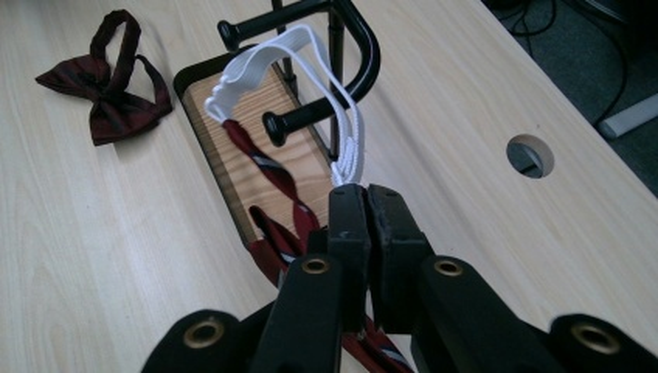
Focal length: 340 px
Depth reading at the point at [239, 112] (centimetres)? Say it as you would aloud.
Answer:
thirty-three centimetres
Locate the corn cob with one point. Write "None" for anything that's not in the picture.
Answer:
None
